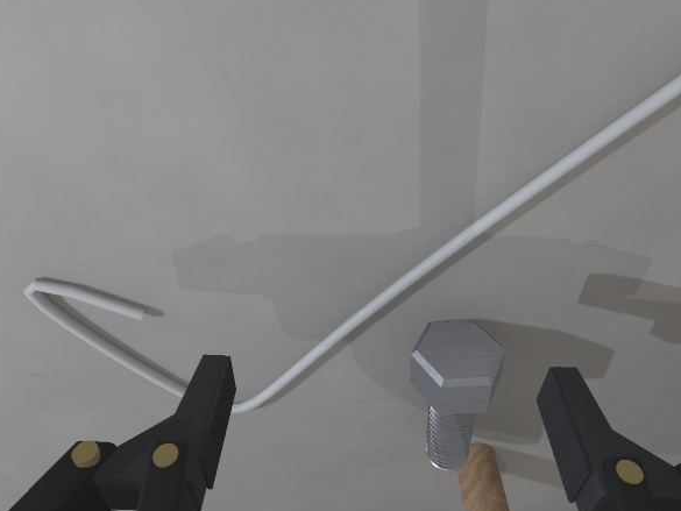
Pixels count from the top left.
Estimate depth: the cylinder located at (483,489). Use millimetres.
240 millimetres

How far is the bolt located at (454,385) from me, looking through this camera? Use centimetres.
17.8 centimetres

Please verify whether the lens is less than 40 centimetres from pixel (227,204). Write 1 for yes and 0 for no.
1

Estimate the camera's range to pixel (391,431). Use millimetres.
252 millimetres

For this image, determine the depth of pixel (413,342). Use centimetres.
21.0 centimetres

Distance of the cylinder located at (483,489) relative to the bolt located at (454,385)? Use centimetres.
9.5 centimetres

